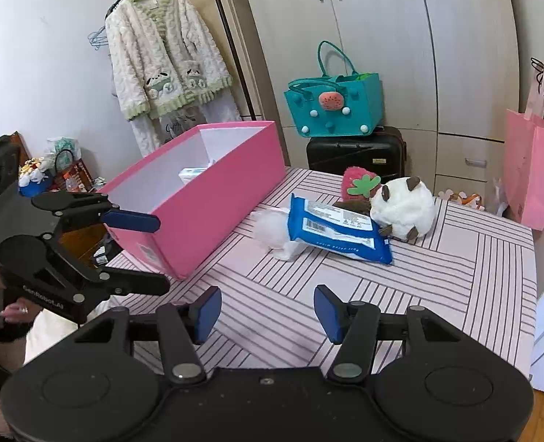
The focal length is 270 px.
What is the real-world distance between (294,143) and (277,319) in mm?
1109

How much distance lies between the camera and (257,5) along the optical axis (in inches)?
34.84

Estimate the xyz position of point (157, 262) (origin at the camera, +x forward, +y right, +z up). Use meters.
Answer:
(0.344, -0.155, -0.055)

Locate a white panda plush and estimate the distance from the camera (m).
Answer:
(404, 208), 0.289 m

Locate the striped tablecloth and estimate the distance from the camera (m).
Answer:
(471, 269), 0.254 m

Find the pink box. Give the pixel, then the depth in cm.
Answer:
(212, 200), 36.3 cm

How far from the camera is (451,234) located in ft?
1.00

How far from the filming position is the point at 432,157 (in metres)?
0.96

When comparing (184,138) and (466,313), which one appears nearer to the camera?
(466,313)

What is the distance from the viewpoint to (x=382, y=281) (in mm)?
280

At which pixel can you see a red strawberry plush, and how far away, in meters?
(358, 186), 0.378 meters

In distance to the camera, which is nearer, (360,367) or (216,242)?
(360,367)

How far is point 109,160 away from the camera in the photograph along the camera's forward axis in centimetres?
150.1

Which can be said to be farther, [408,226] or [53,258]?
[408,226]

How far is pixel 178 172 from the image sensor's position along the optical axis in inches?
21.32

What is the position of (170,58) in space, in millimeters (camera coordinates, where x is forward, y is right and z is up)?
(1041, -465, 765)

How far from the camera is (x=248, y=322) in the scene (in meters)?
0.28

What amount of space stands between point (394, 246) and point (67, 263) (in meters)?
0.34

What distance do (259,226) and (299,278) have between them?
0.259ft

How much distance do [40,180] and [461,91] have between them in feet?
6.35

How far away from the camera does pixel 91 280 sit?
14.2 cm
